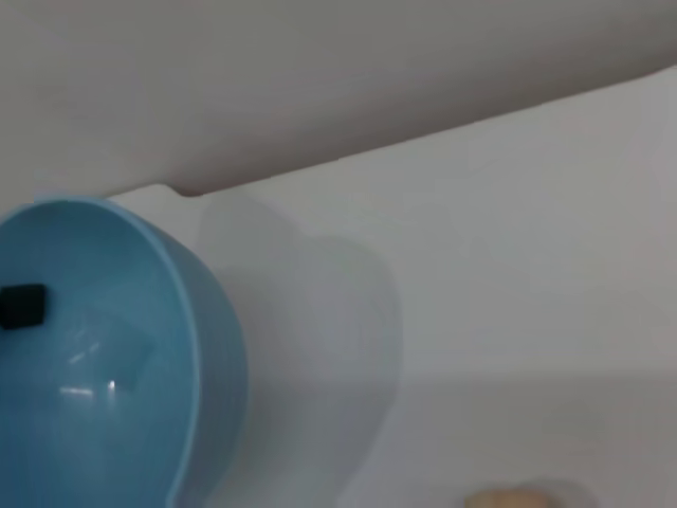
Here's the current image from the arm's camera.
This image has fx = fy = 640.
### Which has the lower depth value, the spot at pixel column 548, row 418 or the spot at pixel column 241, row 126?
The closer one is the spot at pixel column 548, row 418.

### Who's farther from the camera here, the spot at pixel column 297, row 77 or the spot at pixel column 529, row 346?
The spot at pixel column 297, row 77 is further.

### depth from camera for the spot at pixel column 3, row 118
[millimeters]
Roughly 460mm from the viewpoint.

### Estimate the true distance between the spot at pixel column 607, row 202 and the spot at pixel column 548, row 418. [millimeters]
It comes to 98mm.

### Estimate the real-world distance between the spot at pixel column 529, row 346 and the spot at pixel column 297, row 77. [millimeters]
About 209mm apart.

### Report the depth value at the spot at pixel column 607, row 202. [millimeters]
I'd estimate 278mm.

